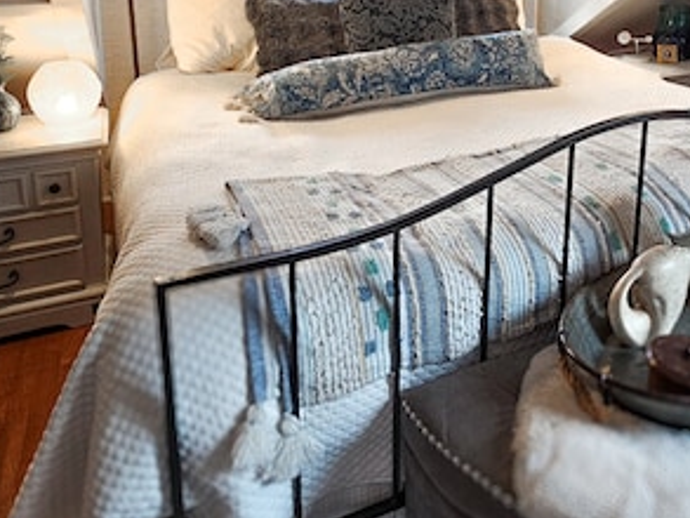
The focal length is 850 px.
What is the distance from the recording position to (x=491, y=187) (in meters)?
1.54

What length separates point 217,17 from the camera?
295cm

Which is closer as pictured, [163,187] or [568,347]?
[568,347]

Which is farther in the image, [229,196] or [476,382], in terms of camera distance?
[229,196]

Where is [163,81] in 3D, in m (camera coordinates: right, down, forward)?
(-0.59, -0.60, 2.94)

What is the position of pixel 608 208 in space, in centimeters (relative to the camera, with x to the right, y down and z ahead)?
(56, -11, 174)

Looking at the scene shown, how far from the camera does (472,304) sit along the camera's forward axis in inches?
61.8

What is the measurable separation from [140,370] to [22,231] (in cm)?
156

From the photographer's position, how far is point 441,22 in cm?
278

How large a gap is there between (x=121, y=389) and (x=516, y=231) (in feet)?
2.47

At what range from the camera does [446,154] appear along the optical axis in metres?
2.08

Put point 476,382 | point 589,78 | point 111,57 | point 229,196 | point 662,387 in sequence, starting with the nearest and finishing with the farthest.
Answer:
point 662,387, point 476,382, point 229,196, point 589,78, point 111,57

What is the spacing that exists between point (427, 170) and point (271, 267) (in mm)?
658

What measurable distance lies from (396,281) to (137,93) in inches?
67.8

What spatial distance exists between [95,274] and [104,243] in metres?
0.10

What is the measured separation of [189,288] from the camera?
1427mm

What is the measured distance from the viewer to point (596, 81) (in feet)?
9.17

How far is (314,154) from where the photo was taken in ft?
7.03

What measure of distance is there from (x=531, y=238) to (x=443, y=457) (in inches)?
19.3

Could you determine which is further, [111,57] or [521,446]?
[111,57]

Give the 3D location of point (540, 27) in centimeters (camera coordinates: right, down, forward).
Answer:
(103, -122, 429)

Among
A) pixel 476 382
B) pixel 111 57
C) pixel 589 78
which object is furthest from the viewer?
pixel 111 57

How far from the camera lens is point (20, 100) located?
10.7ft
